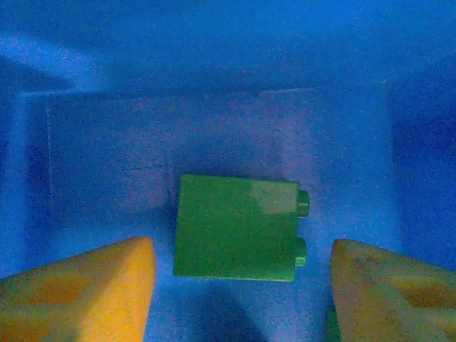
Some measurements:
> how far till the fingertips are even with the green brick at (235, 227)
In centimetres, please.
1.6 centimetres in the pointing direction.
